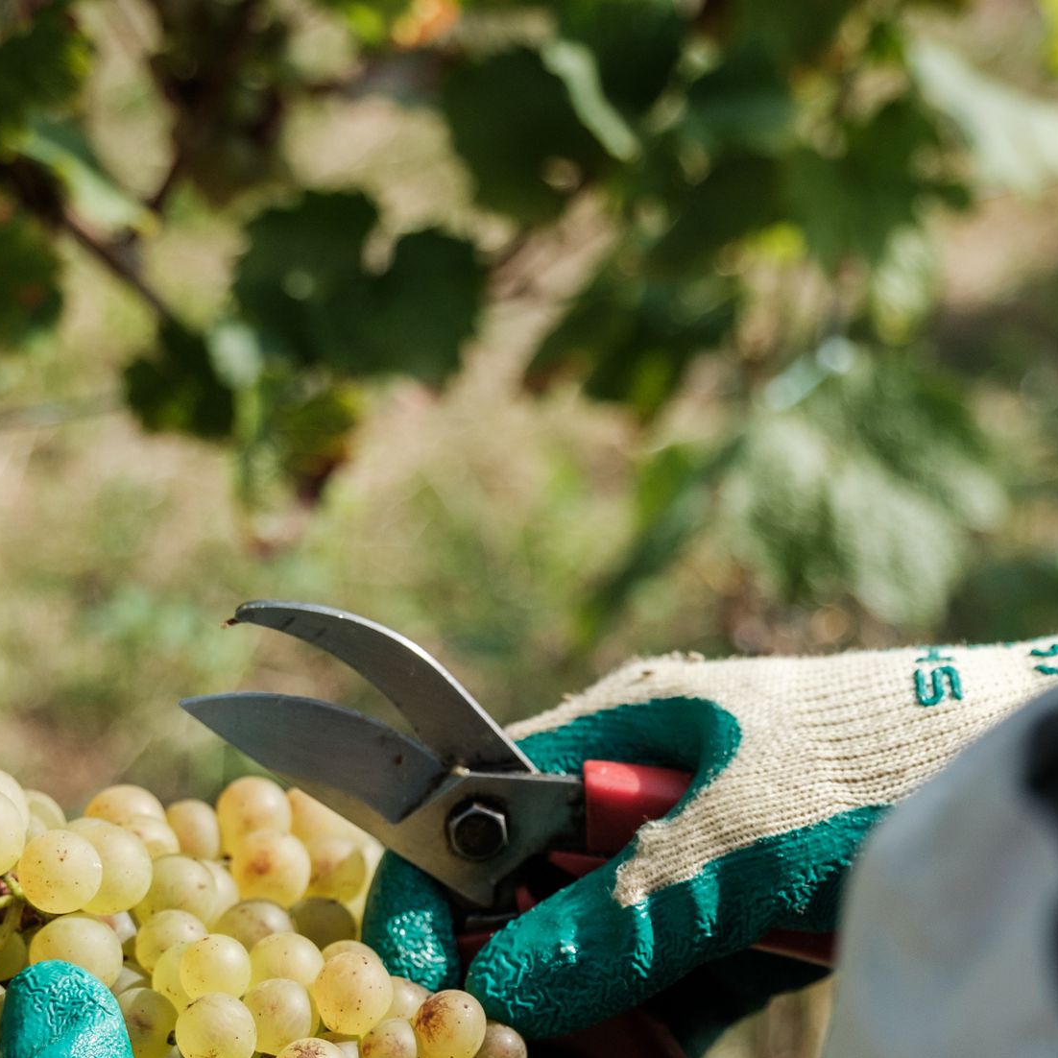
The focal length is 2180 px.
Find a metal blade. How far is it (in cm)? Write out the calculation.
Position in the image: (400, 683)
Edge pixels: (249, 601), (535, 769)
Apparent size = √((535 - 249)² + (769 - 601)²) = 332 px
Physical size ≈ 6.8 cm
Distance = focal length × physical size / apparent size = 2180 × 6.8 / 332 = 44.7 cm
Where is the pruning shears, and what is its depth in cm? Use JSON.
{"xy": [508, 869], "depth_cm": 46.4}
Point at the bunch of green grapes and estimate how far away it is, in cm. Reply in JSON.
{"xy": [180, 977], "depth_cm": 42.8}
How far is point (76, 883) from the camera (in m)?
0.424
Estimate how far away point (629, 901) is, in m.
0.444
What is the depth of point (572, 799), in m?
0.464
